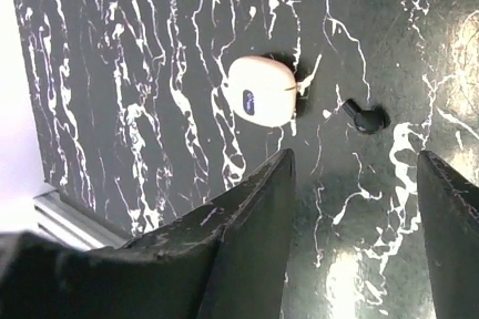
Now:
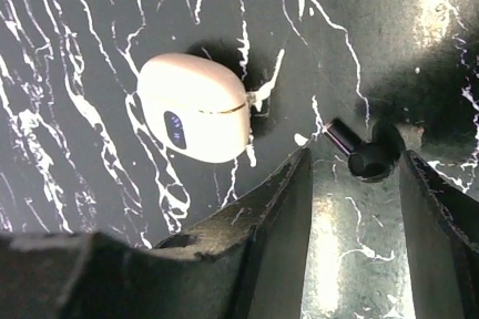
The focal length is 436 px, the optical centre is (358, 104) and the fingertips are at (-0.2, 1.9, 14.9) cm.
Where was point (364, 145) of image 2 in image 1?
[365, 114]
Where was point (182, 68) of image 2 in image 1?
[259, 62]
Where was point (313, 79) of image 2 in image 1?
[337, 72]
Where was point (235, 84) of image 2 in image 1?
[290, 75]
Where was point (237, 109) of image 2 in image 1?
[290, 90]
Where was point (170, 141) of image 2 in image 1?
[243, 111]
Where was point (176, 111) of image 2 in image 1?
[251, 89]
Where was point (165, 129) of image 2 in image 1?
[242, 102]
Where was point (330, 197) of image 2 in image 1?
[343, 153]
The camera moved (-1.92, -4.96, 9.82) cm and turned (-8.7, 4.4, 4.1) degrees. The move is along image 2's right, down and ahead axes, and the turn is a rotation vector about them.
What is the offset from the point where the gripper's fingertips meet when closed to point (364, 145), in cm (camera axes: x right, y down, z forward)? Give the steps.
Same point in image 1: (365, 114)
Lens distortion: small
With the camera's turn undone = (365, 114) rotated by (8.7, -4.4, -4.1) degrees = (330, 48)
Parallax in y = 48 - 145 = -97 px
Pixels from centre = 48 - 104 = -56 px
Depth = (focal length · move down - pixels from centre · move ahead) / parallax = (436 · (-4.96) - (-56) · 9.82) / (-97) = (-2162.56 - (-549.92)) / (-97) = -1612.64 / (-97) = 16.6 cm
Right of the camera = (x - centre x) · depth / focal length = (364 - 358) · 16.6 / 436 = 0.2 cm
Down from the camera = (y - centre y) · depth / focal length = (145 - 104) · 16.6 / 436 = 1.6 cm
Offset = (right, down, depth) - fingertips = (0.2, 1.6, 16.6) - (-0.2, 1.9, 14.9) = (0.4, -0.3, 1.7) cm
Would the fingertips close on that exact spot? maybe
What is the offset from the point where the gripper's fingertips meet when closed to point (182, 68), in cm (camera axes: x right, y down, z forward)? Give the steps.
Same point in image 1: (259, 62)
Lens distortion: small
With the camera's turn undone = (259, 62) rotated by (8.7, -4.4, -4.1) degrees = (215, 1)
Parallax in y = 1 - 68 = -67 px
Pixels from centre = 1 - 104 = -103 px
Depth = (focal length · move down - pixels from centre · move ahead) / parallax = (436 · (-4.96) - (-103) · 9.82) / (-67) = (-2162.56 - (-1011.46)) / (-67) = -1151.1 / (-67) = 17.2 cm
Right of the camera = (x - centre x) · depth / focal length = (182 - 358) · 17.2 / 436 = -6.9 cm
Down from the camera = (y - centre y) · depth / focal length = (68 - 104) · 17.2 / 436 = -1.4 cm
Offset = (right, down, depth) - fingertips = (-6.9, -1.4, 17.2) - (-0.2, 1.9, 14.9) = (-6.7, -3.3, 2.3) cm
Would the fingertips close on that exact spot? no
